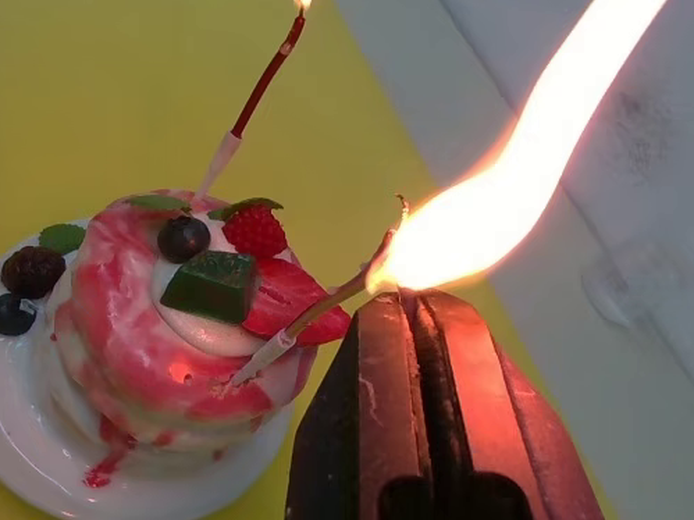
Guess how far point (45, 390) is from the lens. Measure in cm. ~17.5 cm
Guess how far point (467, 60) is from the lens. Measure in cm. ~66.2 cm
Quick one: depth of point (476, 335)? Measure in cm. ~7.6 cm
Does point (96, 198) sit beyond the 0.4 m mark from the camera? no
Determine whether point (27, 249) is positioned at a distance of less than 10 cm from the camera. no
